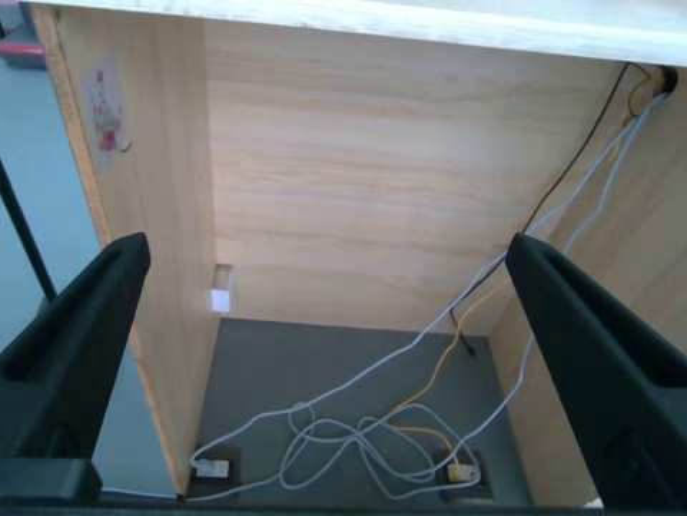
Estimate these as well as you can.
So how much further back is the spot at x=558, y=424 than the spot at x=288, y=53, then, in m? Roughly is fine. 0.24 m.
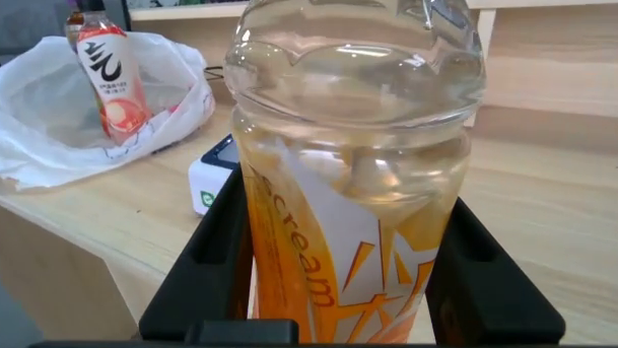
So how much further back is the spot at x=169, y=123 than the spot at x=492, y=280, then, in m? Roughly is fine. 0.43 m.
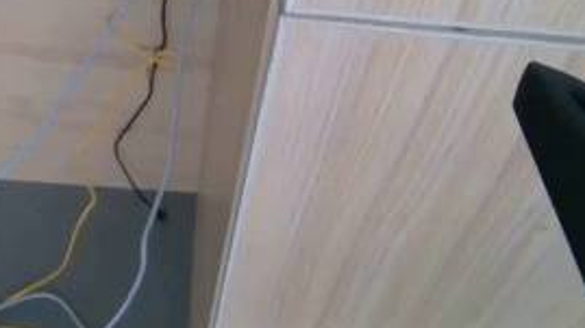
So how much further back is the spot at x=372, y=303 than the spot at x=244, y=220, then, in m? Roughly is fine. 0.10 m.
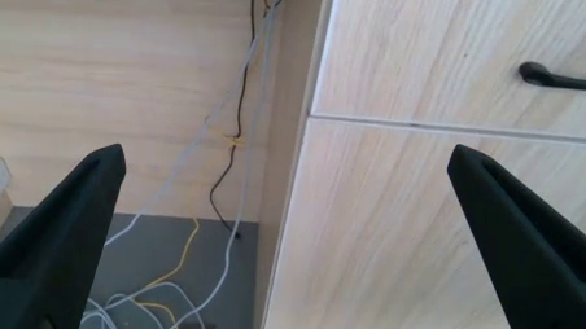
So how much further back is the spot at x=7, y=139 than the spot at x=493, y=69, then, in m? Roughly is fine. 0.74 m.
